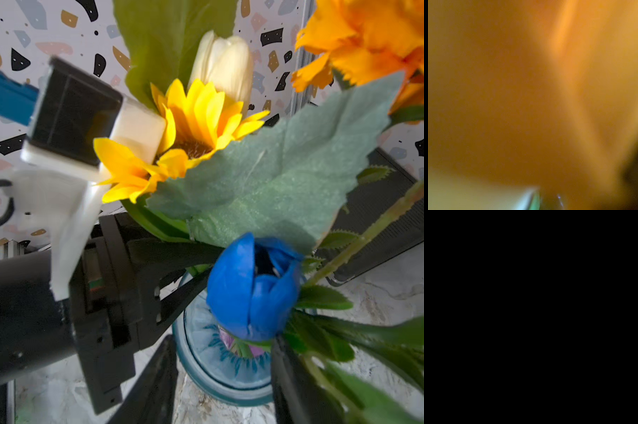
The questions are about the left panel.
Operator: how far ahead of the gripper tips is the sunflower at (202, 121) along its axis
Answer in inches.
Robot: 2.0 inches.
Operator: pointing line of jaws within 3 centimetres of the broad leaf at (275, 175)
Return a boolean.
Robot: False
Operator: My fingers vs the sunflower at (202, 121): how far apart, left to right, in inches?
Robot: 0.4 inches left.
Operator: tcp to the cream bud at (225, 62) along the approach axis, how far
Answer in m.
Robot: 0.064 metres.
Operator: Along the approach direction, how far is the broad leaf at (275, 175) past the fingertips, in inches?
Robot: 0.8 inches.
